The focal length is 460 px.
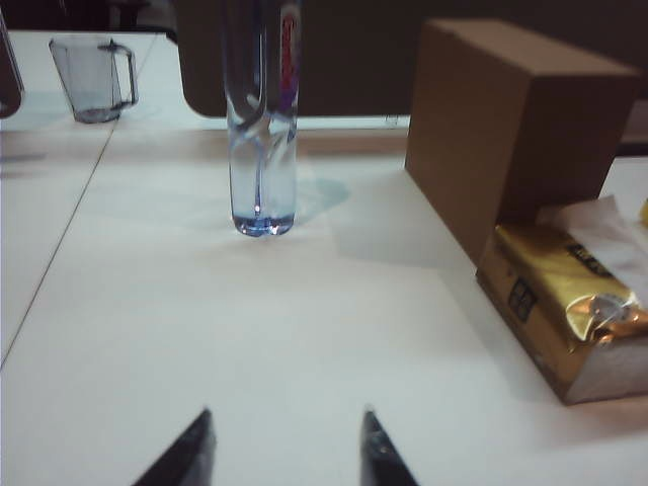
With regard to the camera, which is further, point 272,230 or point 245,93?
point 272,230

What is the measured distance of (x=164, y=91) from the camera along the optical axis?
834 mm

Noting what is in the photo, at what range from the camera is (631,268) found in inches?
13.01

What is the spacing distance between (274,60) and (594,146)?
25.9 centimetres

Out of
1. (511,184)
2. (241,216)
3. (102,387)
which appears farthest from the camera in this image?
(241,216)

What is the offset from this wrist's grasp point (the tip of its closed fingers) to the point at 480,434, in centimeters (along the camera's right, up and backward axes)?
(9.9, -7.8, -18.6)

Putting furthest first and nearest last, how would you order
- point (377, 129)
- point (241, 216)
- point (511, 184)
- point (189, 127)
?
point (377, 129), point (189, 127), point (241, 216), point (511, 184)

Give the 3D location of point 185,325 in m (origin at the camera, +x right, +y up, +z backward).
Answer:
(-0.109, -0.061, -0.343)

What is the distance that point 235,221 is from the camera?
45.7 centimetres

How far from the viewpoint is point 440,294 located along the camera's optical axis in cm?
39.2

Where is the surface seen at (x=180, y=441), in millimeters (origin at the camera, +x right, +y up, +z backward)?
(-28, -37, -85)

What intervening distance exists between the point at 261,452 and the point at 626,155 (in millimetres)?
707

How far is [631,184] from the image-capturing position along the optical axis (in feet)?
2.01

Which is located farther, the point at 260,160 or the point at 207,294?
the point at 260,160

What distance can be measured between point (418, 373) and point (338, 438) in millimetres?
77

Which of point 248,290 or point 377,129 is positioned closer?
point 248,290

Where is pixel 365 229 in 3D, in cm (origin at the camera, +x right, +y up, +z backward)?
(3.3, 1.5, -47.4)

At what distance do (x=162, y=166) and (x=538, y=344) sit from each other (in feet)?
1.52

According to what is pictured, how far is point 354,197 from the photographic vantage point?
1.747ft

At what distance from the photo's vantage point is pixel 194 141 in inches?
25.35

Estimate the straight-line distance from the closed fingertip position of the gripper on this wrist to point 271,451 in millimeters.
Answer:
188

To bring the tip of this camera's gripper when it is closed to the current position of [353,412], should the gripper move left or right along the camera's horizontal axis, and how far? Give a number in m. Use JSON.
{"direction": "right", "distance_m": 0.022}

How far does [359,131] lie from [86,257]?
1.483 feet

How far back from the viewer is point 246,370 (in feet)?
1.02

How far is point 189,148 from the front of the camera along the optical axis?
62.2 cm

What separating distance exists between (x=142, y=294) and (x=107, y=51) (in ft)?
1.41

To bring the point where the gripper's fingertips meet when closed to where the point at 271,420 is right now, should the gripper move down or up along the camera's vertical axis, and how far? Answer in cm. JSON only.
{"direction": "down", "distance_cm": 6.9}
